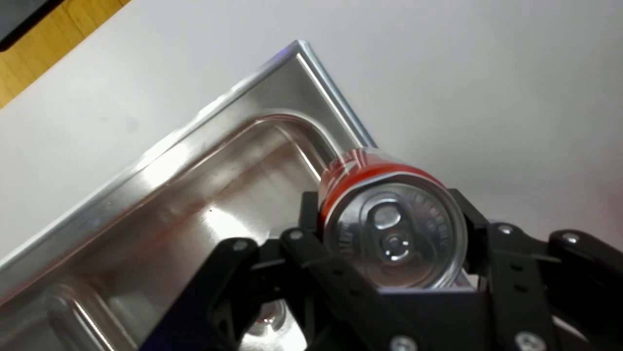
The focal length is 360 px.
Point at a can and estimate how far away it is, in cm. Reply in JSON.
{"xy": [392, 220], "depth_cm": 14.2}
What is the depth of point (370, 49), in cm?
29.5
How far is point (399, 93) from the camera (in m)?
0.298
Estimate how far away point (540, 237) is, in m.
0.305
